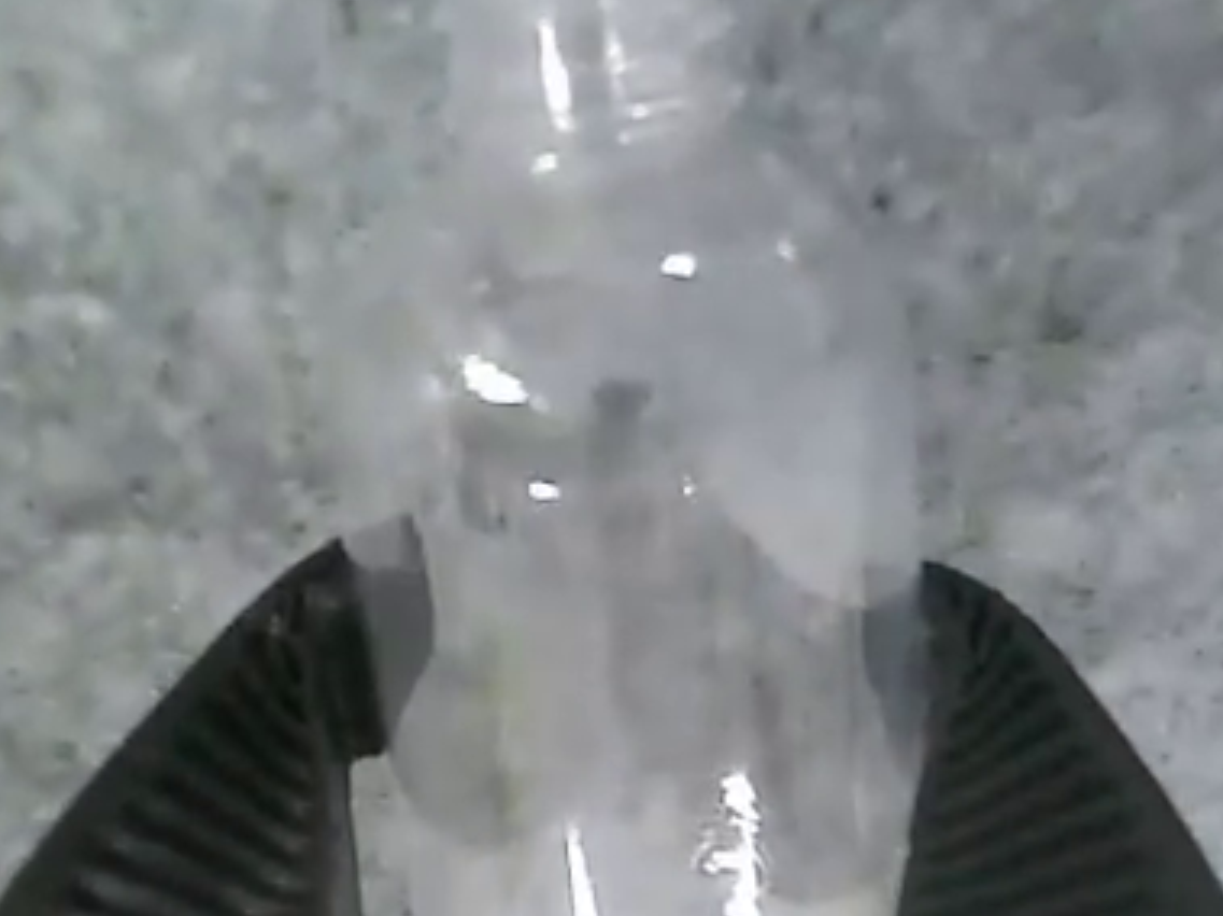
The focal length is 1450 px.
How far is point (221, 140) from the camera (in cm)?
11.8
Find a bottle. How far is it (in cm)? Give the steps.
Pixel: (679, 540)
Edge pixels: (414, 517), (914, 517)
Apparent span = 914 - 414 = 500 px
Real span: about 4.3 cm
Distance = focal length * real span / apparent span = 1450 * 4.3 / 500 = 12.5 cm
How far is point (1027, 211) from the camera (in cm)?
12.5
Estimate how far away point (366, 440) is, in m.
0.121
